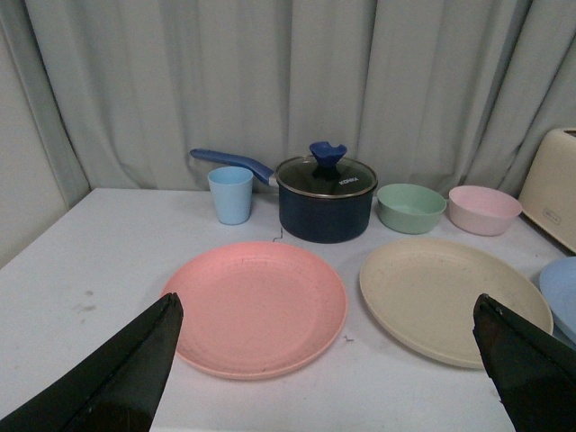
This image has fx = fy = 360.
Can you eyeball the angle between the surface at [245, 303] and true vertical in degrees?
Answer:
89
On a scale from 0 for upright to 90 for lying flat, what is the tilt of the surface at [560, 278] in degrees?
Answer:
57
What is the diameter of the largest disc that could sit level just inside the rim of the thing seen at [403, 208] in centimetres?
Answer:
11.3
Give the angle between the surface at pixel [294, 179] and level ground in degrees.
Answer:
3
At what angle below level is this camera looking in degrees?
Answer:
30
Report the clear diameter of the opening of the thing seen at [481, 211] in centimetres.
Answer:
11.8
